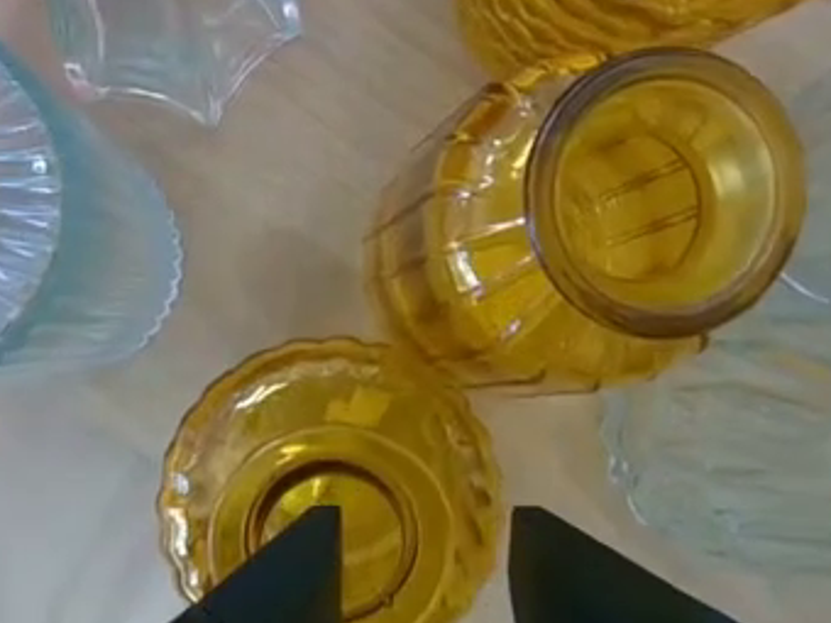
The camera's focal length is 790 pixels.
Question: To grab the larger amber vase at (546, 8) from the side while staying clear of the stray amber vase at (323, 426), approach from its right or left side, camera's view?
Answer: right

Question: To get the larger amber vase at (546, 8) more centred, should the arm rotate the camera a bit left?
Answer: no

